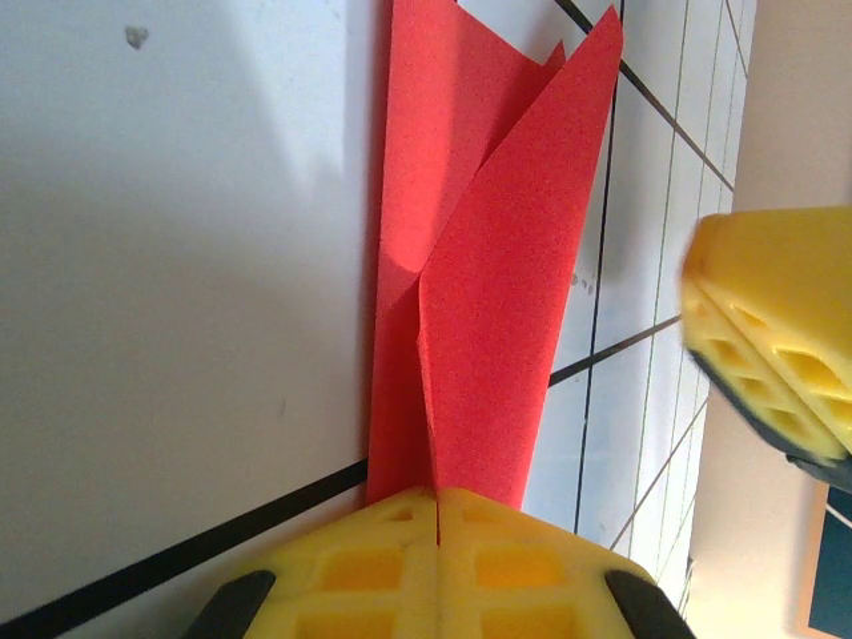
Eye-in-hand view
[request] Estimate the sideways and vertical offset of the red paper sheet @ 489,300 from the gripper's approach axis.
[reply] 1.2cm right, 2.8cm up.
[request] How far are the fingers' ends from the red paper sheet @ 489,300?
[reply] Around 4.3cm.
